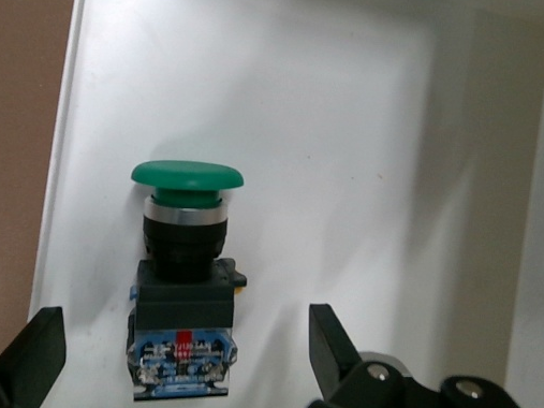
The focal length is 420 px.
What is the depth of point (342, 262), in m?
0.182
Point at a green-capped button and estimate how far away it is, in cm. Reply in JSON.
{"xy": [184, 184], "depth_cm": 13.4}
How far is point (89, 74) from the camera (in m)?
0.161
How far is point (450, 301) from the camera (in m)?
0.191
